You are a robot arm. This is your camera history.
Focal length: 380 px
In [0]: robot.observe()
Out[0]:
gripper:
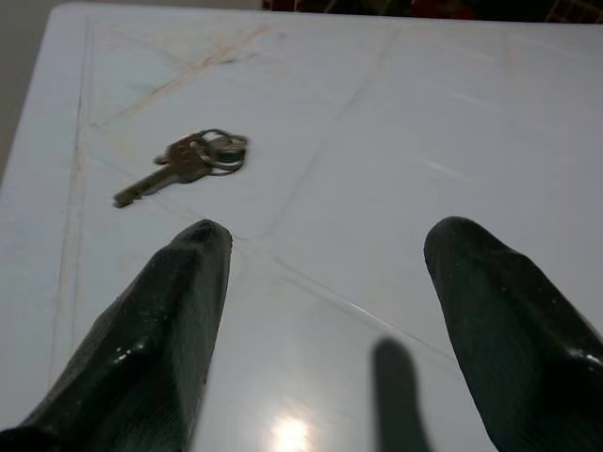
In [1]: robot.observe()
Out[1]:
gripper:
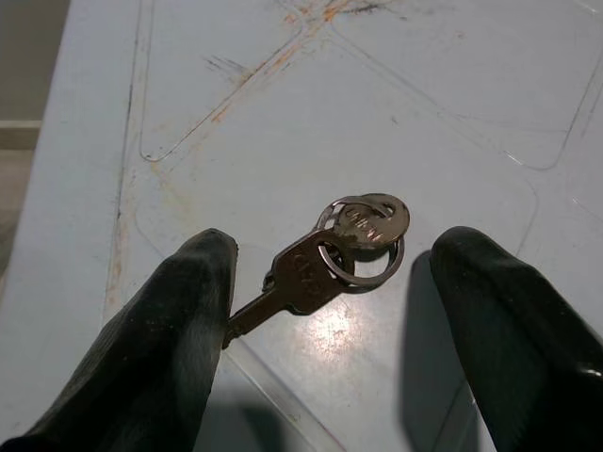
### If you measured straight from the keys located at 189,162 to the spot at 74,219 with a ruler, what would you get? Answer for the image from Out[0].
2 in

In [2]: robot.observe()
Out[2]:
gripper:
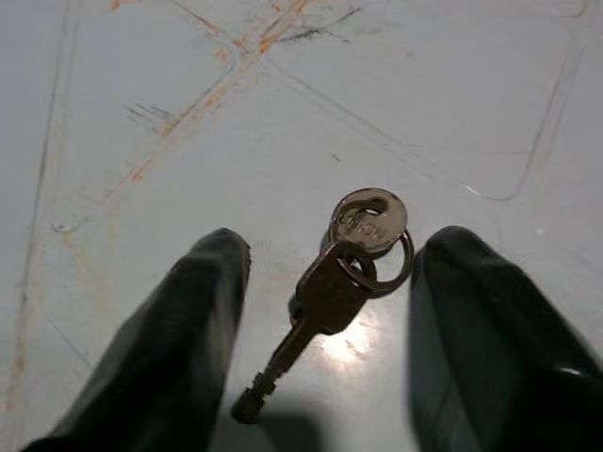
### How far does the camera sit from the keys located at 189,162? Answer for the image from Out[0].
7 in

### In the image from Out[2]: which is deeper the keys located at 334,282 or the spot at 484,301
the keys located at 334,282

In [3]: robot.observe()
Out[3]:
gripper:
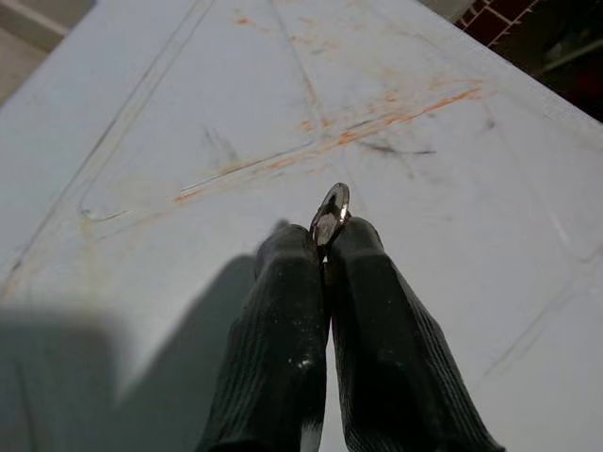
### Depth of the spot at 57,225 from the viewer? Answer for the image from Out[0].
6 in

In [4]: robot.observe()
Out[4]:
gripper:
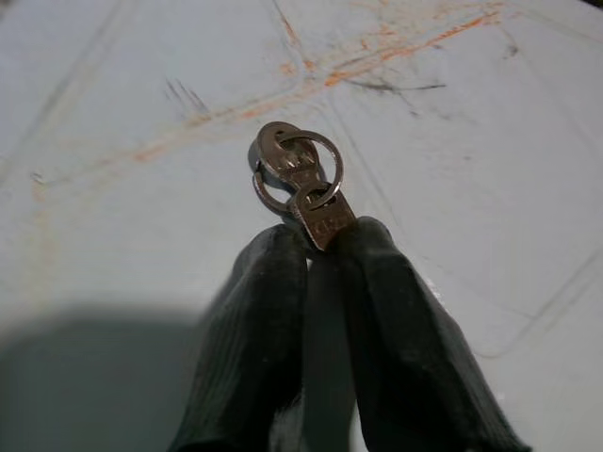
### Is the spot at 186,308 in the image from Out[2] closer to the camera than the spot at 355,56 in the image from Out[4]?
yes

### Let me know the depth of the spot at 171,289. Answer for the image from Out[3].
4 in

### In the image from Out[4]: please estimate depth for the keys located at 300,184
5 in

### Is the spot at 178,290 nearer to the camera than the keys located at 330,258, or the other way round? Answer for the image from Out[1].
the spot at 178,290

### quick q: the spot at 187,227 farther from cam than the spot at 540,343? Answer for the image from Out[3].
no

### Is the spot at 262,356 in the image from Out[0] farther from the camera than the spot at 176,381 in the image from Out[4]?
yes

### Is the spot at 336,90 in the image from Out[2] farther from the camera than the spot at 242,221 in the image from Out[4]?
yes

